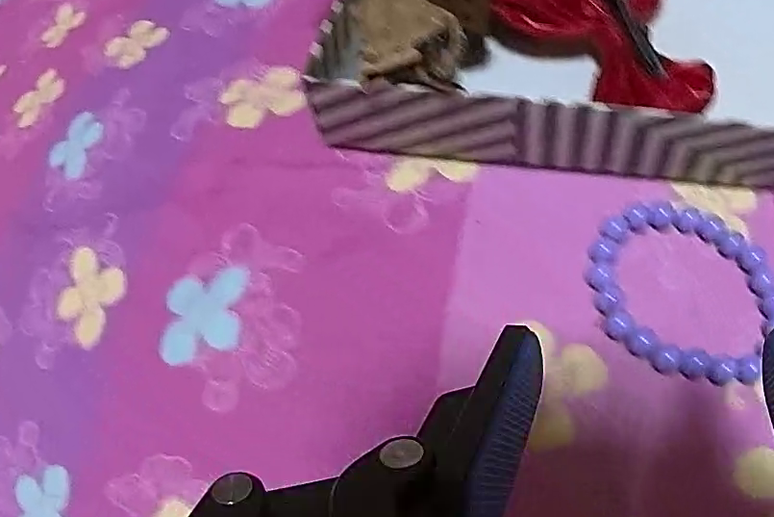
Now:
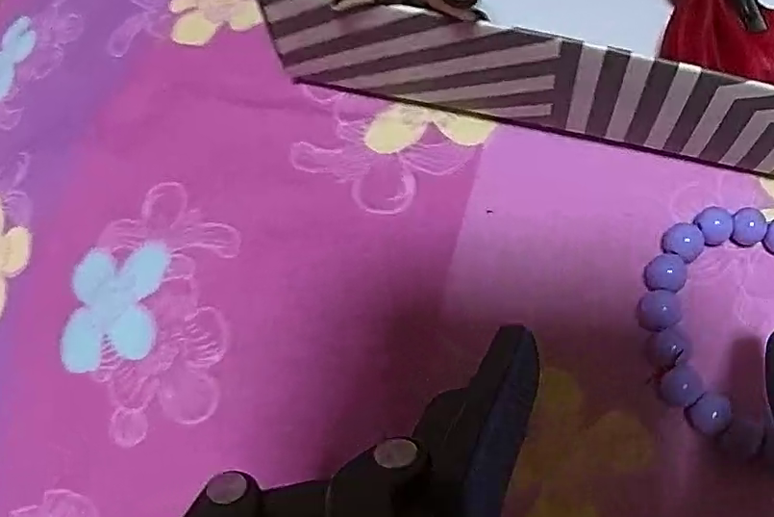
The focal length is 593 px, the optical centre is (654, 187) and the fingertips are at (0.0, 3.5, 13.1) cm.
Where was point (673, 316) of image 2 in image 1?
[611, 278]
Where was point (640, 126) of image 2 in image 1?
[580, 155]
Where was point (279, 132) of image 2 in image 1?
[322, 183]
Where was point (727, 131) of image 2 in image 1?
[644, 151]
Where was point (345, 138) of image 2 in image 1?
[372, 183]
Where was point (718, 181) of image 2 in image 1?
[640, 187]
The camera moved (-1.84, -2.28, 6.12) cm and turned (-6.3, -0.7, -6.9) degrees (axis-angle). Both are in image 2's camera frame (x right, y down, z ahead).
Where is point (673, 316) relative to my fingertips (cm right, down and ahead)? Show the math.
Match in image 1: (611, 278)
Lens distortion: small
Without the rotation = (611, 278) rotated by (6.3, 0.7, 6.9) degrees = (612, 207)
Parallax in y = 207 - 316 = -109 px
Pixels from centre = 207 - 187 = 20 px
Depth = (focal length * move down - pixels from centre * move ahead) / parallax = (593 * (-2.28) - 20 * 6.12) / (-109) = (-1352.04 - 122.4) / (-109) = -1474.44 / (-109) = 13.5 cm
Right of the camera = (x - centre x) * depth / focal length = (673 - 654) * 13.5 / 593 = 0.4 cm
Down from the camera = (y - centre y) * depth / focal length = (316 - 187) * 13.5 / 593 = 2.9 cm
From the fingertips = (right, down, depth) - fingertips = (0.4, 2.9, 13.5) - (0.0, 3.5, 13.1) = (0.4, -0.6, 0.4) cm
Between the fingers? maybe
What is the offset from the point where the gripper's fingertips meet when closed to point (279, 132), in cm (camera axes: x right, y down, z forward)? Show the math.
Match in image 1: (322, 183)
Lens distortion: too large to triangulate
Depth by eye ≈ 13.6 cm
Right of the camera ≈ -10.1 cm
Down from the camera ≈ -1.5 cm
From the fingertips = (right, down, depth) - fingertips = (-10.1, -1.5, 13.6) - (0.0, 3.5, 13.1) = (-10.1, -5.0, 0.5) cm
Between the fingers? no
